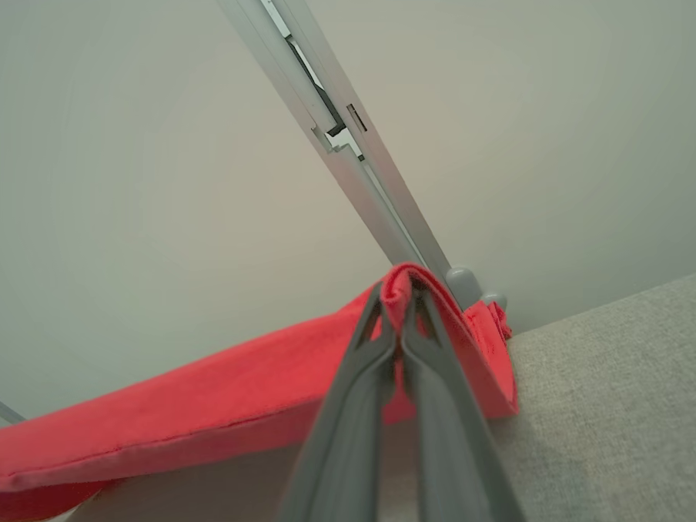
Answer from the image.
Depth of the spot at pixel (643, 74) from the viewer in centimeters? No need to be exact. Number only. 37
how far is the spot at pixel (17, 336) from the slanting metal rail at (339, 139) in real life
Report lengths in centimeters. No need to be exact. Number only. 73
Tell me how far into the scene the slanting metal rail at (339, 139) sits, measured from the camera. Report lengths in centimeters. No need to be exact. Number only. 47
am i right that the spot at pixel (622, 513) is further from camera than the spot at pixel (337, 222) nope
In this photo, does the spot at pixel (17, 336) lie less than 200 cm from the point the shot was taken from? yep
hey which is further back, the spot at pixel (238, 193) or the spot at pixel (657, 500) spot at pixel (238, 193)
